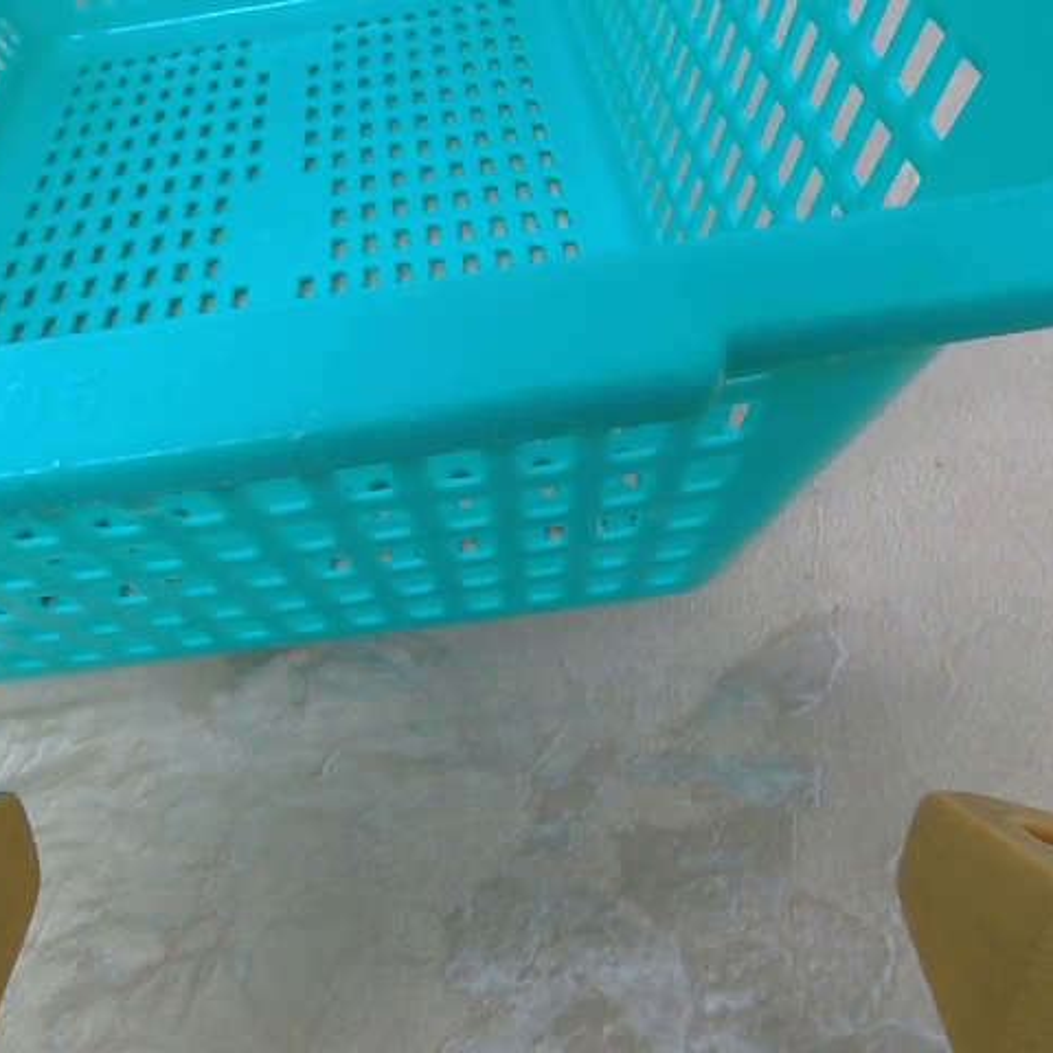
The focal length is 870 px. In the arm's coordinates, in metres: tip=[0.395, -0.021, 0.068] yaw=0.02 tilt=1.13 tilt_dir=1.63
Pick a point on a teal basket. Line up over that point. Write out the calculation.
Teal basket: at (196, 327)
Where the gripper would land: (496, 947)
Error right in the picture: about -0.017 m
Error up in the picture: about 0.023 m
Picture right, in the arm's axes = (cos(yaw), sin(yaw)) = (cos(0.02), sin(0.02)) = (1.000, 0.020)
Picture up, in the arm's axes = (-sin(yaw), cos(yaw)) = (-0.020, 1.000)
Move = error right * picture right + error up * picture up = -0.017 * (1.000, 0.020) + 0.023 * (-0.020, 1.000) = (-0.017, 0.023) m
Goal = tip + move = (0.395, -0.021) + (-0.017, 0.023) = (0.378, 0.002) m
Length of the move = sqrt((-0.017)^2 + 0.023^2) = 0.029 m
Lined up before the move (within 0.02 m)? 0.029 >= 0.02, so no
